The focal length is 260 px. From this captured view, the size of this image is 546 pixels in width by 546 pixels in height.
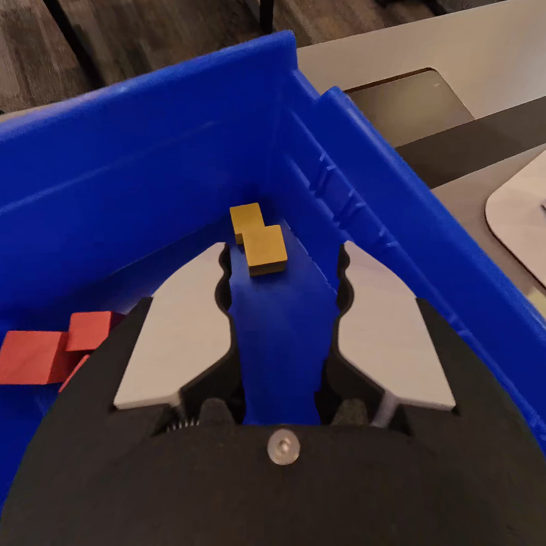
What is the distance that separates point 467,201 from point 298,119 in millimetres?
179

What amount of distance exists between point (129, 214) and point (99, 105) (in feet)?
0.195

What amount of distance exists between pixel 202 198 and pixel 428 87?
0.256 meters

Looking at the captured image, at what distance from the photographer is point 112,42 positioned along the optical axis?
1483mm

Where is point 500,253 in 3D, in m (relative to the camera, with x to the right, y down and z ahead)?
(0.186, -0.016, 0.205)

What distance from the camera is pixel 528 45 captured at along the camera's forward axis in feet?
0.911

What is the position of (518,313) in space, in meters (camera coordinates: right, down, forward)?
(0.083, 0.013, 0.085)

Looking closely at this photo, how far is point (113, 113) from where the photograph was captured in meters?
0.101

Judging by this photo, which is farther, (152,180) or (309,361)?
(309,361)

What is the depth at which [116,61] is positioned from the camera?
1.450m

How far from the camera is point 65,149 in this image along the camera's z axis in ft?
0.335

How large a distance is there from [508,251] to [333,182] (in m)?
0.182

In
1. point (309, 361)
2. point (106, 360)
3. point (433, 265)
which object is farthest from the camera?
point (309, 361)

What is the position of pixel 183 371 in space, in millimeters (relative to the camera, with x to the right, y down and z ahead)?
(-22, 25, 68)

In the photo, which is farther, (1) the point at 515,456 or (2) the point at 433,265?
(2) the point at 433,265

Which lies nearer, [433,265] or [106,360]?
[106,360]

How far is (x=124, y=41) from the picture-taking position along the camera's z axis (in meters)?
1.491

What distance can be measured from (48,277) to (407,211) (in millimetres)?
185

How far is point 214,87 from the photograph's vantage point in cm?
11.2

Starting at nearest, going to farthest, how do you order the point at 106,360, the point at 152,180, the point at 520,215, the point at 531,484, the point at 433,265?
the point at 531,484
the point at 106,360
the point at 433,265
the point at 152,180
the point at 520,215

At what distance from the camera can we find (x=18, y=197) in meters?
0.107

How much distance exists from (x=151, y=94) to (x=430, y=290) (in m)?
0.139

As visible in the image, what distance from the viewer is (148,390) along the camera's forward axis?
0.064 m
